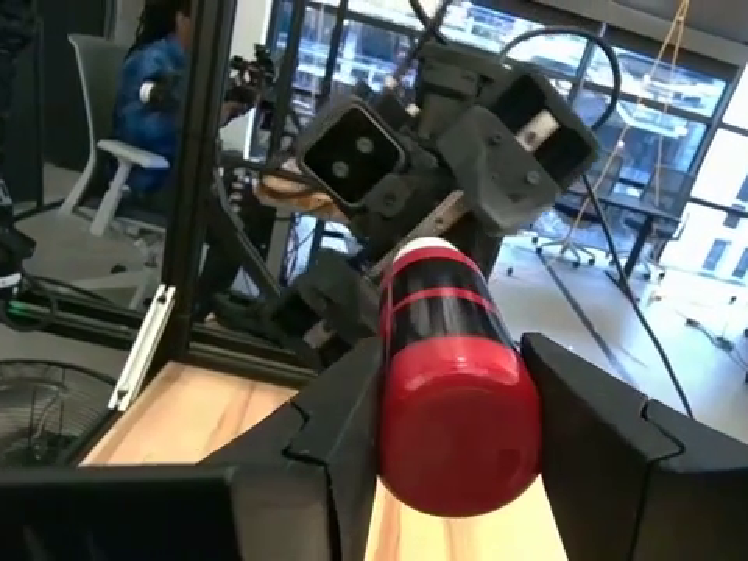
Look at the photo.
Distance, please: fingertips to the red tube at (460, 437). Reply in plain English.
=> The distance from the fingertips to the red tube at (460, 437) is 2.4 cm.
